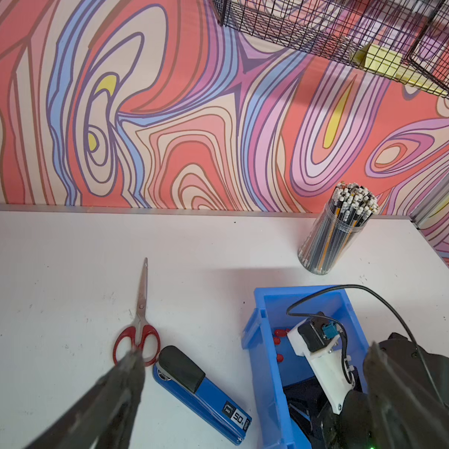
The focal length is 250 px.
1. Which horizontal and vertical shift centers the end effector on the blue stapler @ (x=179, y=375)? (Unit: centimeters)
9.1 cm left, then 21.7 cm down
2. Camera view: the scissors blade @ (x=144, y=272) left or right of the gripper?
Left
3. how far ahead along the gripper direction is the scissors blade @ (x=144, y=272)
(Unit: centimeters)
Around 30.6 cm
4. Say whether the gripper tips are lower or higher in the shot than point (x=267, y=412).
Higher
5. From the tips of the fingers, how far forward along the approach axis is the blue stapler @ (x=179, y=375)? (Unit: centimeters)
Around 13.7 cm
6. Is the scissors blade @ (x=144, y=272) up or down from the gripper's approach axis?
Down
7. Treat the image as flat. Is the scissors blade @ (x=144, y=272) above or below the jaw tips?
Above
